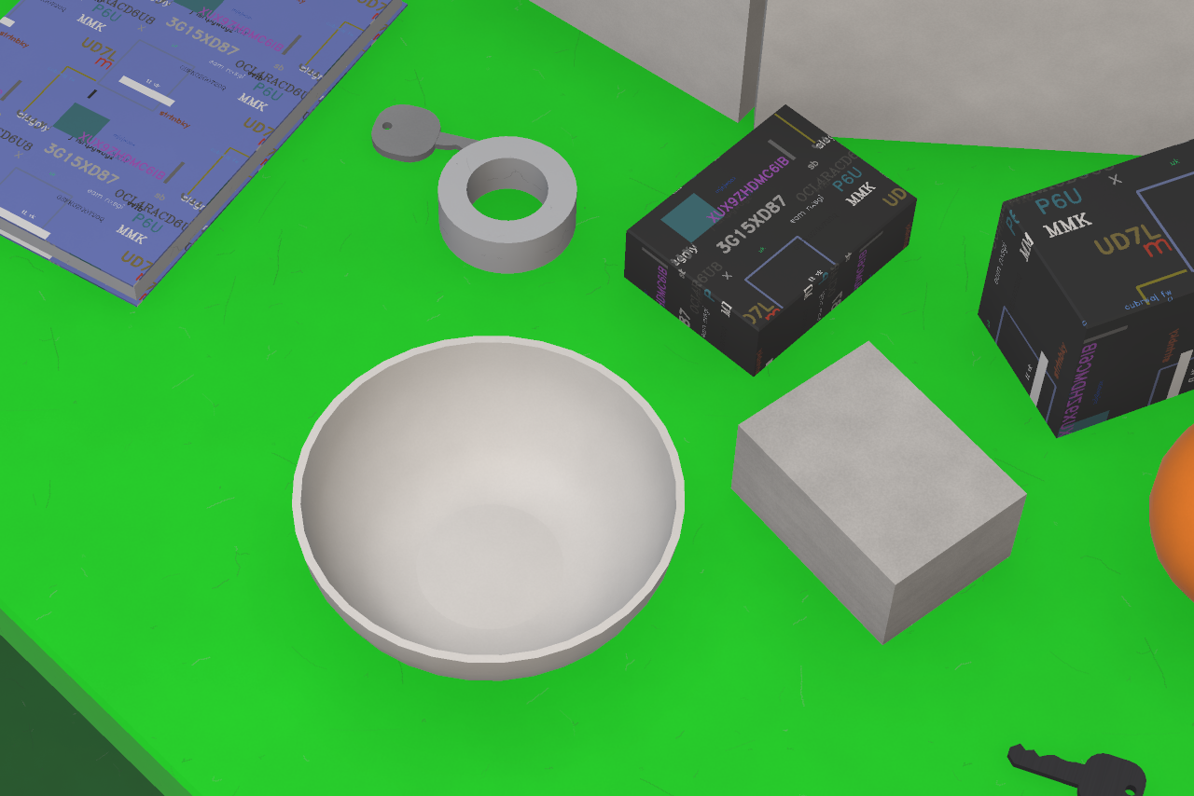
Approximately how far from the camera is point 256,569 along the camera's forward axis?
3.277 ft

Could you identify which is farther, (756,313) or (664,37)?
(664,37)

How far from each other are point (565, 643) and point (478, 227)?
0.690 ft

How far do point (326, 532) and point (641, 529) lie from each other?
4.40 inches

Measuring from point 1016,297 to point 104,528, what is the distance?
348mm

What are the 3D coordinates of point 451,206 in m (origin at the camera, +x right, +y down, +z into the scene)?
(-0.056, -0.075, 1.075)

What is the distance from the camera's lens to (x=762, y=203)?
1065 mm

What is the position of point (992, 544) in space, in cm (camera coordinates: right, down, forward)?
(14.1, 5.3, 98.9)

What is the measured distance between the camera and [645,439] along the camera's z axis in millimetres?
987

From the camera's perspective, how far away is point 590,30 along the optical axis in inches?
45.33

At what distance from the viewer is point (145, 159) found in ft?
3.583

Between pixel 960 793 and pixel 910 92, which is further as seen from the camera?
pixel 910 92

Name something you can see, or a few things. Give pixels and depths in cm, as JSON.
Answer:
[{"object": "box", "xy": [769, 239], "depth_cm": 105.5}, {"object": "bowl", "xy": [488, 506], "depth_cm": 101.2}]

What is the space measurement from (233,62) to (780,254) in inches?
9.58

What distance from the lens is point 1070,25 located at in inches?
41.78

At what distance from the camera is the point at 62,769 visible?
6.444ft

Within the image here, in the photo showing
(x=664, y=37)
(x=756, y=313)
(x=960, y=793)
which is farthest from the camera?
(x=664, y=37)

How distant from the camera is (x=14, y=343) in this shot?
1055mm
